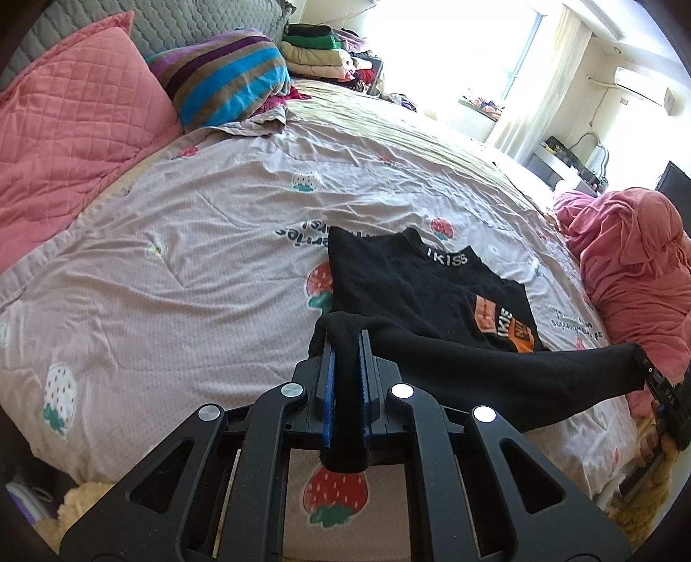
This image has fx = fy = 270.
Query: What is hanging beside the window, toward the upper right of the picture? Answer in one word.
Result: Curtain
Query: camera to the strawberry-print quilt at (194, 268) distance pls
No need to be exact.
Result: 11 inches.
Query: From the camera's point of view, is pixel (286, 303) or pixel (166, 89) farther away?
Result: Pixel (166, 89).
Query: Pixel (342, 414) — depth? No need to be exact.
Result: 4 inches.
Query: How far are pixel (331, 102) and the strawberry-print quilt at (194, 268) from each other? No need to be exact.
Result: 43 inches.
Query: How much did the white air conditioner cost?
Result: Can't tell from the photo.
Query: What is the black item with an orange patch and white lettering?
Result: It is a black long-sleeved top.
